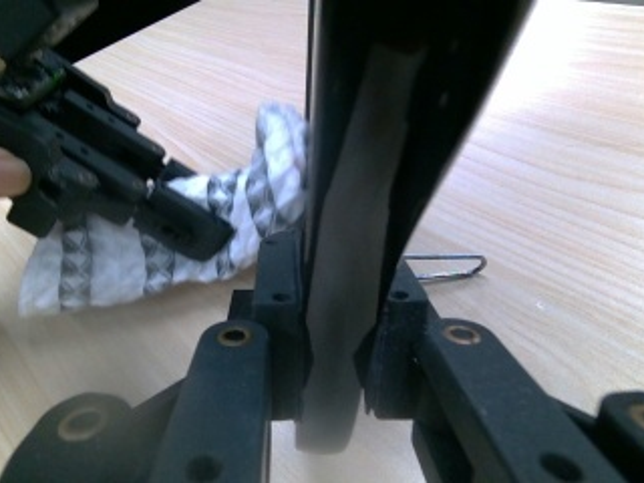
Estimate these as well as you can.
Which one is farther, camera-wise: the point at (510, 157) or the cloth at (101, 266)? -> the point at (510, 157)
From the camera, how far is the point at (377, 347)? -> 80mm
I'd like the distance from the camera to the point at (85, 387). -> 191mm
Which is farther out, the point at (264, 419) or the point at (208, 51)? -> the point at (208, 51)
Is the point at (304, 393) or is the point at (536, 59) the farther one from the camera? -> the point at (536, 59)
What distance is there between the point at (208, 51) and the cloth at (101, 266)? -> 310mm
